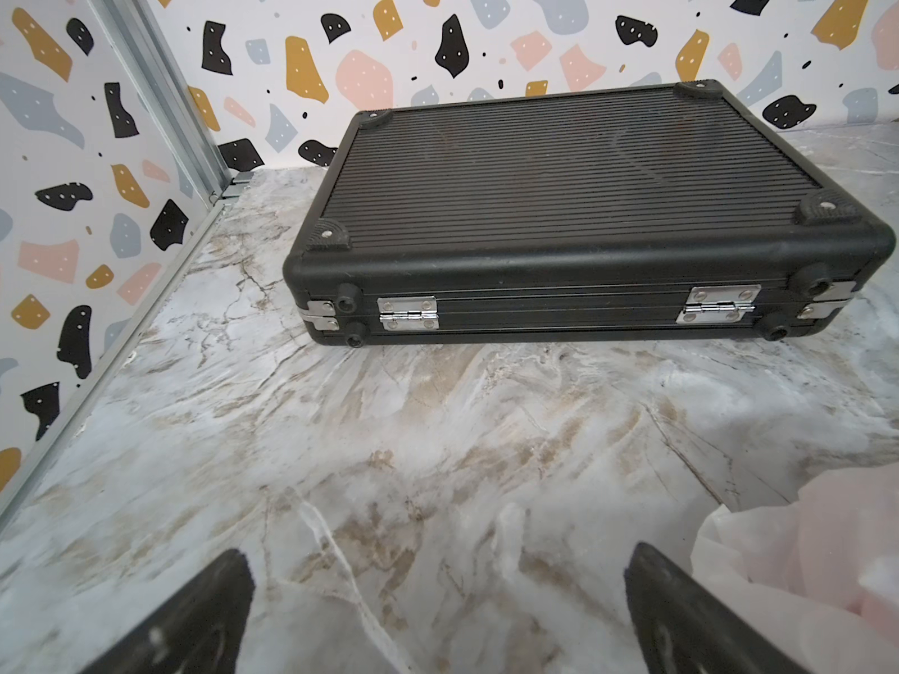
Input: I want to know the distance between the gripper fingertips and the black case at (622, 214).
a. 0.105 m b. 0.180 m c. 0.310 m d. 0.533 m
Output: b
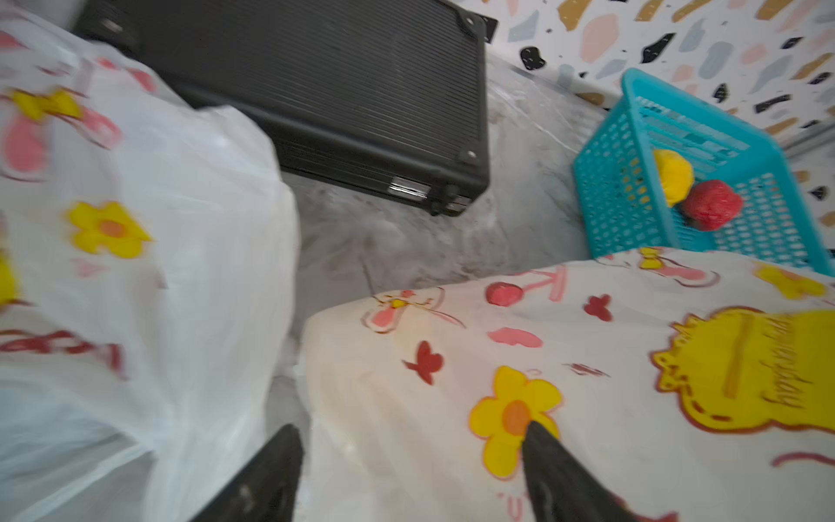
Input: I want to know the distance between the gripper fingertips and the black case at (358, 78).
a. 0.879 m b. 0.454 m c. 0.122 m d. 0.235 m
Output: d
